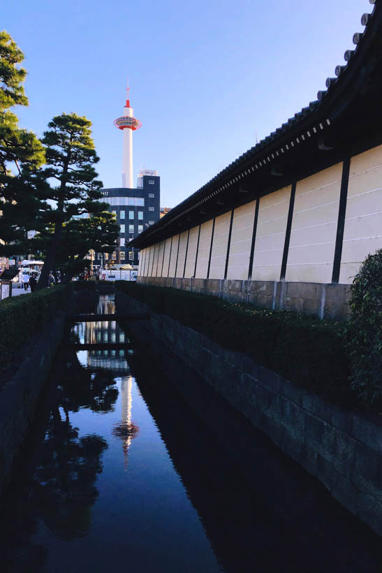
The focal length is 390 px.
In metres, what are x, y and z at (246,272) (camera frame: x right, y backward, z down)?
(1.47, -10.36, -0.38)

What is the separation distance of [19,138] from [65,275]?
72.6 ft

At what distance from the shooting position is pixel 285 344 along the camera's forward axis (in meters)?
5.42

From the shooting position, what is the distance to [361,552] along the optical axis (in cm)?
362

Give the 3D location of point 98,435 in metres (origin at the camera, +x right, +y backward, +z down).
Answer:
(-1.58, -6.66, 2.55)

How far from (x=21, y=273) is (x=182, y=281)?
5973 centimetres

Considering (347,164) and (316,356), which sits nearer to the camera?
(316,356)

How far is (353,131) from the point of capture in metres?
6.17

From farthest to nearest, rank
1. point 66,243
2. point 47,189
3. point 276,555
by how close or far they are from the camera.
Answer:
1. point 66,243
2. point 47,189
3. point 276,555

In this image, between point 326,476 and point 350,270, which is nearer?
point 326,476

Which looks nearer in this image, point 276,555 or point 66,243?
point 276,555

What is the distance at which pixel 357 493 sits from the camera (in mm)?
4016

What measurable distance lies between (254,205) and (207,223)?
13.9 ft

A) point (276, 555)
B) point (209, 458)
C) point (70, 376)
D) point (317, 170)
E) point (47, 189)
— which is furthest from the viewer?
point (47, 189)

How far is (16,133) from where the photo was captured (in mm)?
14898

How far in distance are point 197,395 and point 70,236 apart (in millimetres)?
23513

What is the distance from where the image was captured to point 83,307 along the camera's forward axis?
3192 centimetres

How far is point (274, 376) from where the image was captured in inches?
238

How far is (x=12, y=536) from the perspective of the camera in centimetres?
390

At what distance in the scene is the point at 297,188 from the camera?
8219 mm

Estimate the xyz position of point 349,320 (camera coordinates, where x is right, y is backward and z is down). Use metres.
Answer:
(1.75, -4.29, 0.37)

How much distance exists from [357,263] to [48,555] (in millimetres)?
5478

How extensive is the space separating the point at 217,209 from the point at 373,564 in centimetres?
1098
